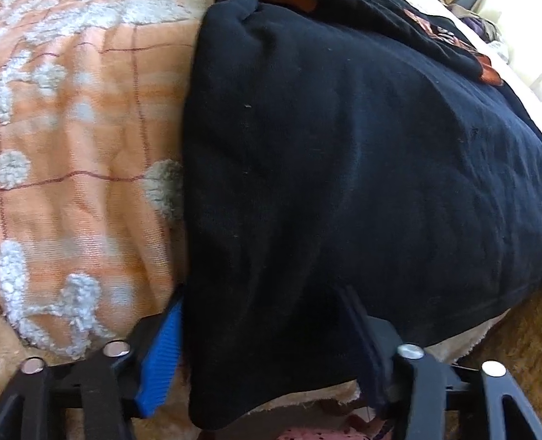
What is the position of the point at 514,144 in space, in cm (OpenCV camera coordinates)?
(21.7, -6.7, 19.8)

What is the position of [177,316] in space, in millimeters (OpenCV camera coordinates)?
(-31, 33, 95)

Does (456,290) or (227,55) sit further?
(456,290)

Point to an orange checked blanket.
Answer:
(42, 127)

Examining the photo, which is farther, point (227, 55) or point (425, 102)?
point (425, 102)

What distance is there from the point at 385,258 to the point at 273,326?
57 mm

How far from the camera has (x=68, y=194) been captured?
9.6cm

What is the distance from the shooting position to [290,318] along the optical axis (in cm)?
10.9

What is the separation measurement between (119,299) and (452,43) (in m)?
0.413

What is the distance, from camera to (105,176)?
10.3 cm

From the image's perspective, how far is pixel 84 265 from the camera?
9.2 centimetres

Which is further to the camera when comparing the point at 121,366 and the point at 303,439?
the point at 303,439

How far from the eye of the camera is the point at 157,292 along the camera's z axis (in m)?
0.099

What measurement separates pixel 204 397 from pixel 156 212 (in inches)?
2.75

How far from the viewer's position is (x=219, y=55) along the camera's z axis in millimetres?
104

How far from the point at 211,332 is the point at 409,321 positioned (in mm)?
101

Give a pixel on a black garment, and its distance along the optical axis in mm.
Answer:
(360,151), 127 mm

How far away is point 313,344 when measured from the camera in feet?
0.381

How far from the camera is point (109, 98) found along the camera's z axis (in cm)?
11.1
